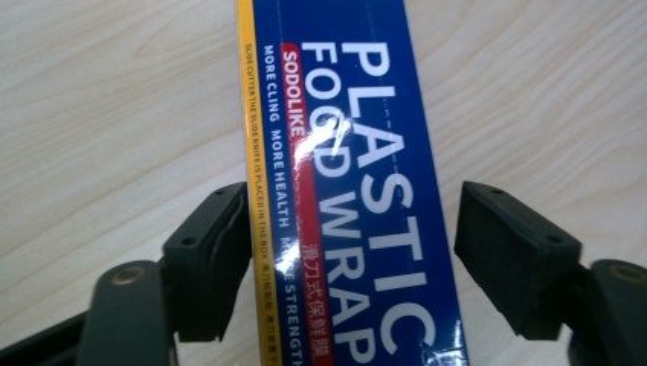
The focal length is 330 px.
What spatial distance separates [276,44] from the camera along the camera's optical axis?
88 millimetres

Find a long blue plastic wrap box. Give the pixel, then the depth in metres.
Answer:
(359, 189), 0.083 metres

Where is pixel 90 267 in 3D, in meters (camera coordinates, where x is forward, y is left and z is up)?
(0.123, 0.087, -0.031)

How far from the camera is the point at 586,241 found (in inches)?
5.80

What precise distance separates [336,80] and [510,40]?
125 mm

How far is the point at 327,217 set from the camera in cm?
8.1

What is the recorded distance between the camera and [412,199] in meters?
0.084

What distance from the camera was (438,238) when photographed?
0.274 feet

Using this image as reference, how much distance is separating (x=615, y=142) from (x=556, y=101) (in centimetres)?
3.5

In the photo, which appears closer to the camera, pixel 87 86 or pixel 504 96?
pixel 87 86

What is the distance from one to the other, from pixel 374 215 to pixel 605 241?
0.437 feet

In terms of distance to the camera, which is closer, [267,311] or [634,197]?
[267,311]

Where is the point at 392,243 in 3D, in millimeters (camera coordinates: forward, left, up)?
(82, -17, -15)

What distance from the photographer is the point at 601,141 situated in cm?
15.8

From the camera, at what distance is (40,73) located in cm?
13.3

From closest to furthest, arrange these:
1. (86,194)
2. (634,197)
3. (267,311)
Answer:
(267,311), (86,194), (634,197)

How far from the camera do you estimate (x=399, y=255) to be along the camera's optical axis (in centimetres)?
8.1

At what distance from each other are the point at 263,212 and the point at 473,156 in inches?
4.36
